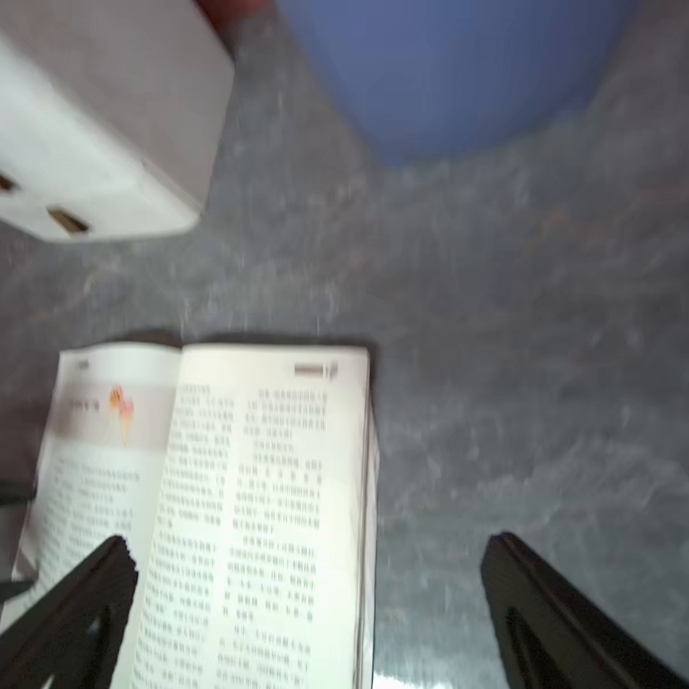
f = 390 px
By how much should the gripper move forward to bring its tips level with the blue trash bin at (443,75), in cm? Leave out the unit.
17.3
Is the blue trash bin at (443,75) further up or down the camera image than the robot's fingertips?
up
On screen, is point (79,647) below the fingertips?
yes
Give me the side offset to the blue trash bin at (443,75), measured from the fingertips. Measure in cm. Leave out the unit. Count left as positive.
-7.0
